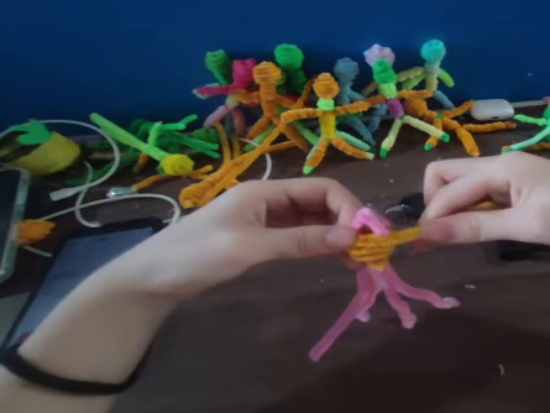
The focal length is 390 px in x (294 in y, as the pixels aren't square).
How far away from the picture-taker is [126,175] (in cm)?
49.6

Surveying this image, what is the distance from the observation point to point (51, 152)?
0.486m

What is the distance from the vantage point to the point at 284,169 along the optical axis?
0.447 meters

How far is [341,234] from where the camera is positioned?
18.8cm

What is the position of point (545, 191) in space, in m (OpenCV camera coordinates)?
(0.119, -0.006, 0.152)

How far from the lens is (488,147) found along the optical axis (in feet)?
1.281

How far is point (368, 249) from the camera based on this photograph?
18.6 cm

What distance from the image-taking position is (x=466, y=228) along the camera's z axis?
0.172 m

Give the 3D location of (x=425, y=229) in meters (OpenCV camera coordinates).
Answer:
(0.070, 0.016, 0.181)

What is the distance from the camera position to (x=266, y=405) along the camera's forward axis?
0.874 ft

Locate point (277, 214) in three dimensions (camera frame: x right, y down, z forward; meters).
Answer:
(0.003, 0.005, 0.214)

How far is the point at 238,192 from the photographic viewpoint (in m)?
0.206
